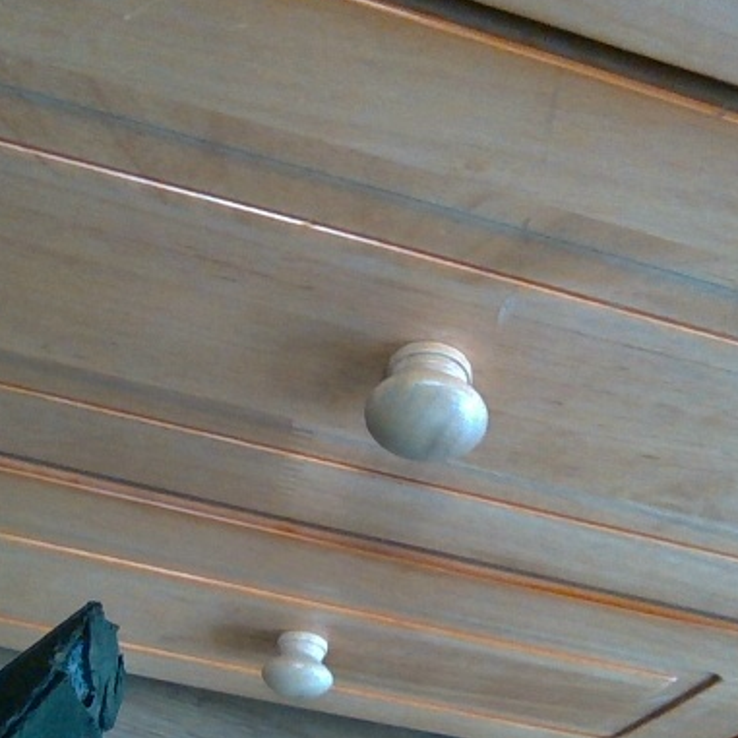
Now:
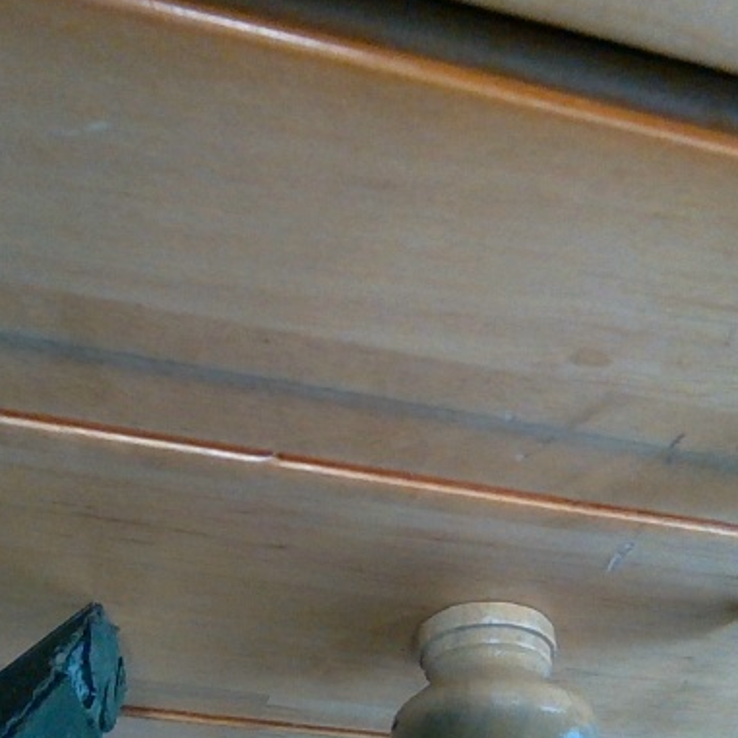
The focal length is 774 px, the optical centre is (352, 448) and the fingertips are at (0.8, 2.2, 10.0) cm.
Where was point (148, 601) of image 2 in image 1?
[227, 327]
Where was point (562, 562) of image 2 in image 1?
[473, 312]
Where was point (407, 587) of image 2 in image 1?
[382, 326]
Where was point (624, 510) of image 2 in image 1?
[505, 275]
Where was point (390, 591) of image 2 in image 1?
[371, 328]
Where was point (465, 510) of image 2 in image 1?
[415, 267]
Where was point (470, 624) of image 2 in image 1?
[417, 352]
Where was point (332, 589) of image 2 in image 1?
[337, 324]
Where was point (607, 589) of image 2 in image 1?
[501, 337]
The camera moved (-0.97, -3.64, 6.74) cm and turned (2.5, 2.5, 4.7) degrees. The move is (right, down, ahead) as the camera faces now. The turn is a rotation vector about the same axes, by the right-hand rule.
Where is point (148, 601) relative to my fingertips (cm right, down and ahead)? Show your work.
In image 1: (227, 327)
Lens distortion: small
Corrected for the turn = (227, 327) rotated by (-2.5, -2.5, -4.7) degrees = (185, 373)
Parallax in y = 373 - 601 = -228 px
Pixels from centre = 373 - 448 = -75 px
Depth = (focal length * move down - pixels from centre * move ahead) / parallax = (774 * (-3.64) - (-75) * 6.74) / (-228) = (-2817.36 - (-505.5)) / (-228) = -2311.86 / (-228) = 10.1 cm
Right of the camera = (x - centre x) * depth / focal length = (148 - 352) * 10.1 / 774 = -2.7 cm
Down from the camera = (y - centre y) * depth / focal length = (601 - 448) * 10.1 / 774 = 2.0 cm
Offset = (right, down, depth) - fingertips = (-2.7, 2.0, 10.1) - (0.8, 2.2, 10.0) = (-3.5, -0.2, 0.1) cm
Between the fingers? maybe
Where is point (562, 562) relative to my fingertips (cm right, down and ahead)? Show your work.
In image 1: (473, 312)
Lens distortion: small
Corrected for the turn = (473, 312) rotated by (-2.5, -2.5, -4.7) degrees = (428, 339)
Parallax in y = 339 - 562 = -223 px
Pixels from centre = 339 - 448 = -109 px
Depth = (focal length * move down - pixels from centre * move ahead) / parallax = (774 * (-3.64) - (-109) * 6.74) / (-223) = (-2817.36 - (-734.66)) / (-223) = -2082.7 / (-223) = 9.3 cm
Right of the camera = (x - centre x) * depth / focal length = (562 - 352) * 9.3 / 774 = 2.5 cm
Down from the camera = (y - centre y) * depth / focal length = (562 - 448) * 9.3 / 774 = 1.4 cm
Offset = (right, down, depth) - fingertips = (2.5, 1.4, 9.3) - (0.8, 2.2, 10.0) = (1.7, -0.8, -0.7) cm
Between the fingers? maybe
